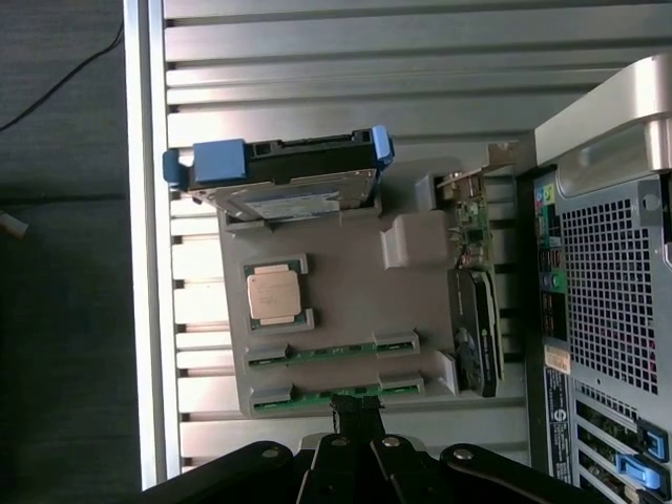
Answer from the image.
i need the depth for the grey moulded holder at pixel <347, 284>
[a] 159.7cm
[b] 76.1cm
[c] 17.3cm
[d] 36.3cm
[d] 36.3cm
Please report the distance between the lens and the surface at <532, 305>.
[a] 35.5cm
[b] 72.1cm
[a] 35.5cm
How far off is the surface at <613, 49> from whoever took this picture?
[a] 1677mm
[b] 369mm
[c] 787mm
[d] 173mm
[b] 369mm
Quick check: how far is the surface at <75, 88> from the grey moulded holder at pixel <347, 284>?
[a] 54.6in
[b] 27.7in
[a] 54.6in
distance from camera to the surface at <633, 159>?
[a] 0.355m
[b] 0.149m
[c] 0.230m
[c] 0.230m
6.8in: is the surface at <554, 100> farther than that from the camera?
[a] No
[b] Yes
[b] Yes
